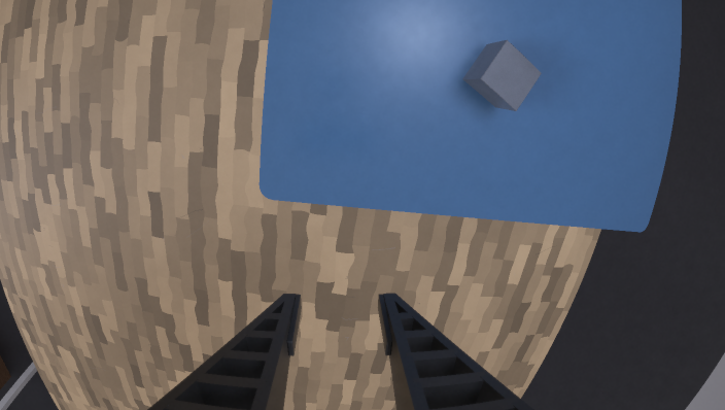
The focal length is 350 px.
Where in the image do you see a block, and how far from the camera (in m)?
(503, 75), 0.223 m

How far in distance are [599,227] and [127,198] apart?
1.556 feet

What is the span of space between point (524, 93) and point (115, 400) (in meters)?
0.617

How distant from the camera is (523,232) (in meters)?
0.309

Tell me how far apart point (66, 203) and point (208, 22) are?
234mm

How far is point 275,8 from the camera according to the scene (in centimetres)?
23.0

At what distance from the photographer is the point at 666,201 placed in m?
1.401

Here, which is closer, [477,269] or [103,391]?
[477,269]

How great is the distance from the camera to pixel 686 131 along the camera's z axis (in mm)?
1277

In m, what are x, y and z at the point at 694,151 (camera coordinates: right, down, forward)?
(1.880, -0.287, 1.321)

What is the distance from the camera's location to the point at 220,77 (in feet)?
0.802

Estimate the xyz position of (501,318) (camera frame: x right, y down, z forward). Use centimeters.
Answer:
(15.0, 12.2, 34.3)

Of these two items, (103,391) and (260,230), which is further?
(103,391)

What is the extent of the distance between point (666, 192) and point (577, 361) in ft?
3.640

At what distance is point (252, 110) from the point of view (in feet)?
0.839

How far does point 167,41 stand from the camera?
229 millimetres

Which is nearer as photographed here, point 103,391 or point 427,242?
point 427,242

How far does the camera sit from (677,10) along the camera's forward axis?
239 mm
